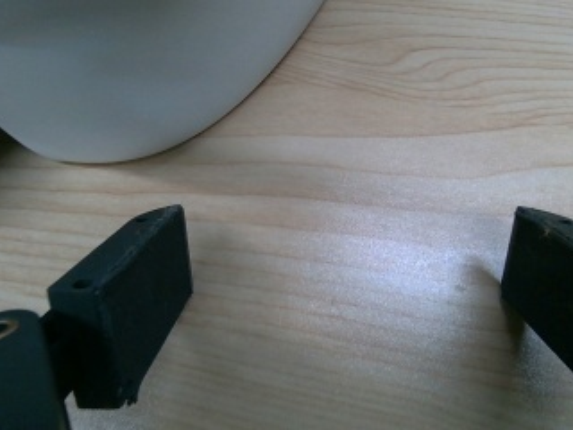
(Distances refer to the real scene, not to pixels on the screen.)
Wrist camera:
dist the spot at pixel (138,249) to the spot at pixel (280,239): 1.8 inches
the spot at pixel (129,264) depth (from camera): 2.7 inches
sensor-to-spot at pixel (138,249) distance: 2.8 inches
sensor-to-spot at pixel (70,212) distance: 4.6 inches
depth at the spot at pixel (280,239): 4.3 inches
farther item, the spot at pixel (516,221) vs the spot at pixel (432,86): the spot at pixel (432,86)
